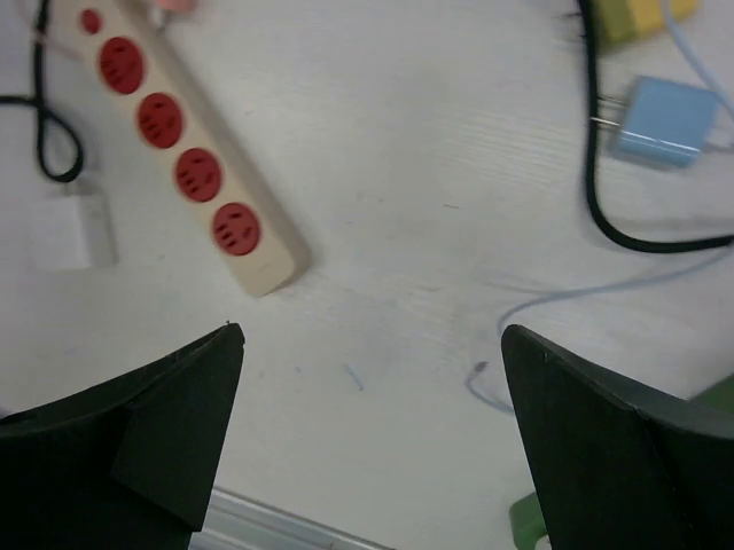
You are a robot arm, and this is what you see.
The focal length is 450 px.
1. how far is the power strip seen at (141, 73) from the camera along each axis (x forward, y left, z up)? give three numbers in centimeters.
[29.9, 15.7, 14.0]
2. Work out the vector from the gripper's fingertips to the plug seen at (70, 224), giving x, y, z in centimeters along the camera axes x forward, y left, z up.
[18.6, 22.8, 6.2]
